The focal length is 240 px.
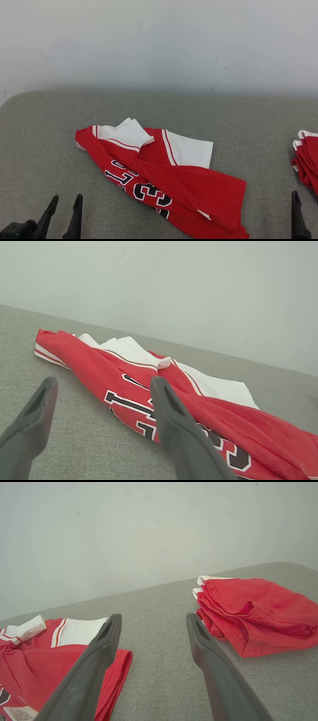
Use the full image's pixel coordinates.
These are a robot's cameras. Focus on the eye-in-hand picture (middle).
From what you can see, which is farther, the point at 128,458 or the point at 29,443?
the point at 128,458

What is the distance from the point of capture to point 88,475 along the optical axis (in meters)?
0.194

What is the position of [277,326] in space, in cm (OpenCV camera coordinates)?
(34.5, -10.1, 79.7)

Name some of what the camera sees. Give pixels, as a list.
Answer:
- garment (206,422)

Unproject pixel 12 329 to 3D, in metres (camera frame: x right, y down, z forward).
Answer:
(-0.224, -0.048, 0.323)

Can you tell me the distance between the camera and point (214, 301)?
2.281 ft

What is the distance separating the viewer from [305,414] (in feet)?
1.470

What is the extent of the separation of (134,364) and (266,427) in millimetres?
177

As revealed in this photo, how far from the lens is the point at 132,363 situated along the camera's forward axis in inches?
11.96

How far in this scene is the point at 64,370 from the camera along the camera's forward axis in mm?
284

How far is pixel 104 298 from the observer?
1.980 ft

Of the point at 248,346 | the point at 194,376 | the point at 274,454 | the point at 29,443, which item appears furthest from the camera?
the point at 248,346

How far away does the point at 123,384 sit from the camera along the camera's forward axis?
9.44 inches

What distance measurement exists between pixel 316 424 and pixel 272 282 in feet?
1.379

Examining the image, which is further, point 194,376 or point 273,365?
point 273,365

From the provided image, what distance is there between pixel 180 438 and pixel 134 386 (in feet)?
0.548

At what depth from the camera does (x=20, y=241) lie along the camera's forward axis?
0.478 meters

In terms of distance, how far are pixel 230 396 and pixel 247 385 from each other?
9.0 centimetres
